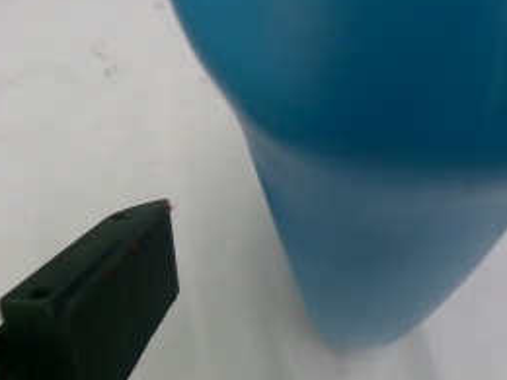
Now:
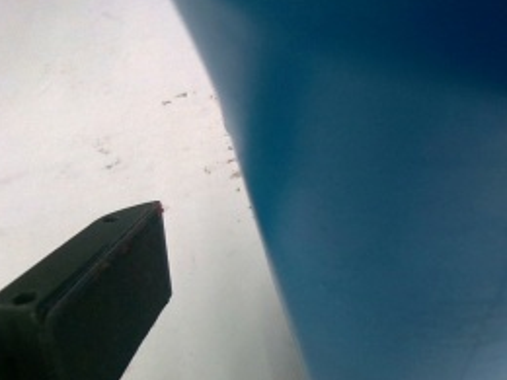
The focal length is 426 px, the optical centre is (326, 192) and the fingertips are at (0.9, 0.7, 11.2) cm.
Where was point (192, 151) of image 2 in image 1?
[188, 59]
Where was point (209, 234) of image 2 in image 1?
[208, 143]
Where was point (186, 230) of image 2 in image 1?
[185, 139]
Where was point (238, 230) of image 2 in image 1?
[234, 141]
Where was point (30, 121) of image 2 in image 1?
[20, 18]
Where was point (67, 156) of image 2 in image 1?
[64, 59]
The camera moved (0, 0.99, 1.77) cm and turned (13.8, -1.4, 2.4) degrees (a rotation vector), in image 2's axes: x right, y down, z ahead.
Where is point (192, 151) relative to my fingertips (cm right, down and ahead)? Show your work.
Match in image 1: (188, 59)
Lens distortion: small
Corrected for the turn = (188, 59) rotated by (-13.8, 1.4, -2.4) degrees = (202, 171)
Shift in y = 171 − 151 = 20 px
Pixels from centre = 171 − 192 = -21 px
Depth = (focal length × move down − pixels from centre × move ahead) / shift = (426 × 0.99 − (-21) × 1.77) / 20 = (421.74 − (-37.17)) / 20 = 458.91 / 20 = 22.9 cm
Right of the camera = (x − centre x) × depth / focal length = (192 − 326) × 22.9 / 426 = -7.2 cm
Down from the camera = (y − centre y) × depth / focal length = (151 − 192) × 22.9 / 426 = -2.2 cm
From the fingertips = (right, down, depth) − fingertips = (-7.2, -2.2, 22.9) − (0.9, 0.7, 11.2) = (-8.1, -2.9, 11.7) cm
Between the fingers? no
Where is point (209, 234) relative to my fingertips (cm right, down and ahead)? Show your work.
Match in image 1: (208, 143)
Lens distortion: small
Corrected for the turn = (208, 143) rotated by (-13.8, 1.4, -2.4) degrees = (219, 251)
Shift in y = 251 − 234 = 17 px
Pixels from centre = 251 − 192 = 59 px
Depth = (focal length × move down − pixels from centre × move ahead) / shift = (426 × 0.99 − 59 × 1.77) / 17 = (421.74 − 104.43) / 17 = 317.31 / 17 = 18.7 cm
Right of the camera = (x − centre x) × depth / focal length = (209 − 326) × 18.7 / 426 = -5.1 cm
Down from the camera = (y − centre y) × depth / focal length = (234 − 192) × 18.7 / 426 = 1.8 cm
From the fingertips = (right, down, depth) − fingertips = (-5.1, 1.8, 18.7) − (0.9, 0.7, 11.2) = (-6.0, 1.1, 7.5) cm
Between the fingers? no
